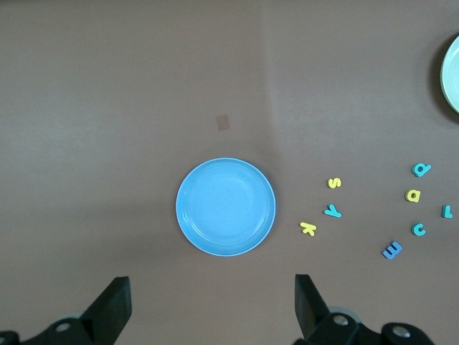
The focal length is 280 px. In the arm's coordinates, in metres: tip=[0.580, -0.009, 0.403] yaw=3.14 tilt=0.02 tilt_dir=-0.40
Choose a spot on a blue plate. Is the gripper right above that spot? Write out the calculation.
Blue plate: at (226, 208)
Where the gripper would land: (230, 189)
Error right in the image ≈ -0.009 m
Error up in the image ≈ -0.036 m
Image right, in the arm's axes = (cos(yaw), sin(yaw)) = (cos(3.14), sin(3.14)) = (-1.000, 0.002)
Image up, in the arm's axes = (-sin(yaw), cos(yaw)) = (-0.002, -1.000)
Move = error right × image right + error up × image up = -0.009 × (-1.000, 0.002) + (-0.036) × (-0.002, -1.000) = (0.009, 0.036) m
Goal = tip + move = (0.580, -0.009) + (0.009, 0.036) = (0.589, 0.027) m
Distance to move = √(0.009² + 0.036²) = 0.037 m
Lined up (within 0.02 m)? 0.037 ≥ 0.02, so no
